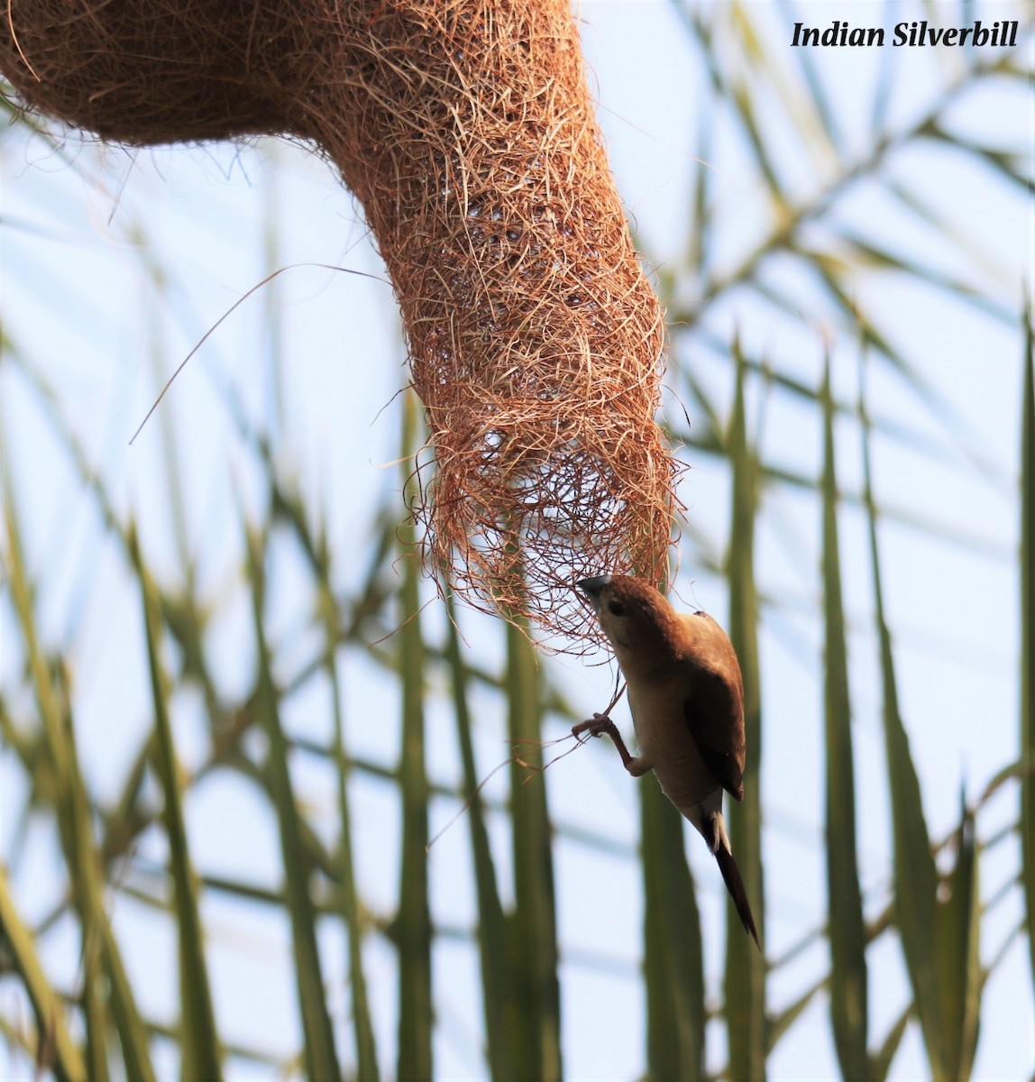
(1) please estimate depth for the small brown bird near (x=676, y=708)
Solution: 22.0 inches.
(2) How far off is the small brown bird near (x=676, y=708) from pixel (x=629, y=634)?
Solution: 1.1 inches.
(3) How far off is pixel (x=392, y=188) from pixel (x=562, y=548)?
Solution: 4.5 inches.
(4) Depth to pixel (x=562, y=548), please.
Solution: 22.6 inches.
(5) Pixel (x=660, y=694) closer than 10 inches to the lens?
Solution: No.
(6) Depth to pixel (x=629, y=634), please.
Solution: 21.4 inches.
